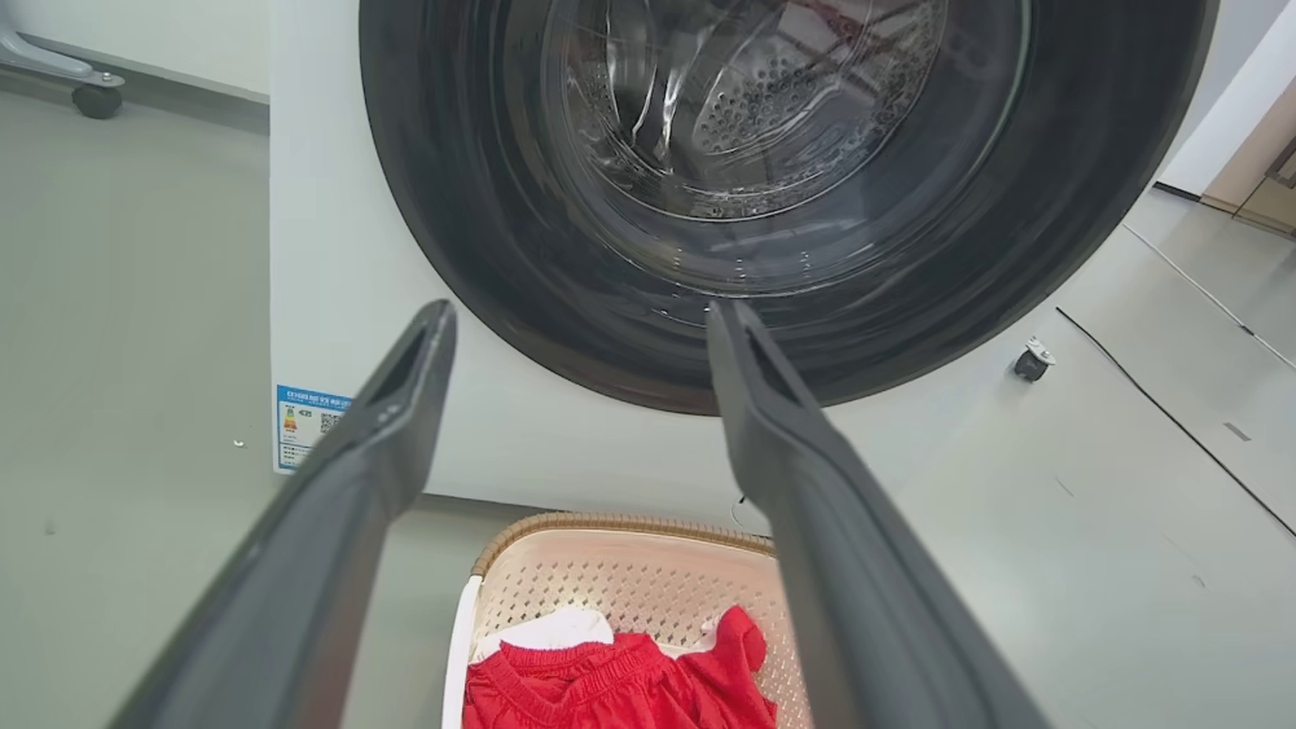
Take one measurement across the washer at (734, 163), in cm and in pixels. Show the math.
Real size ≈ 57.4 cm
Opposite edges: (272, 163), (1158, 163)
Size in pixels = 1158 − 272 = 886 px
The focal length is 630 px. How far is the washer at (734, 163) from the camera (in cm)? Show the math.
Depth = focal length × real size ÷ size in pixels = 630 × 57.4 ÷ 886 = 40.8 cm
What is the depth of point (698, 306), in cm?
46.0
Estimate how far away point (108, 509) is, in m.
0.52
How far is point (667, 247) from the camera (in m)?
0.46
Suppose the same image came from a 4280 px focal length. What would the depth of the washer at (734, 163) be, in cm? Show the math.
Depth = focal length × real size ÷ size in pixels = 4280 × 57.4 ÷ 886 = 277.3 cm
